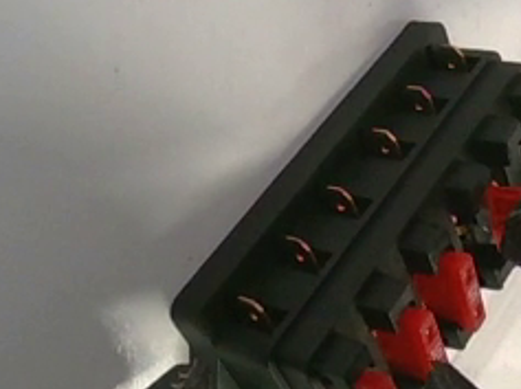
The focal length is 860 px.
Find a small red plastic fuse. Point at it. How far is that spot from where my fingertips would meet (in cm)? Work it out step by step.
Where the fingertips would meet: at (280, 373), depth ≈ 15.0 cm
Small red plastic fuse: at (412, 348), depth ≈ 16.4 cm
Forward = object depth − fingertip depth = 16.4 − 15.0 = 1.4 cm
Right of the fingertips ≈ 2.4 cm
Down from the fingertips ≈ -0.3 cm
Straight-line distance = √(forward² + right² + down²) = √(1.4² + 2.4² + (-0.3)²) = 2.8 cm
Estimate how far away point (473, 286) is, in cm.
17.0
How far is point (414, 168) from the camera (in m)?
0.174
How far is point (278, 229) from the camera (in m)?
0.166
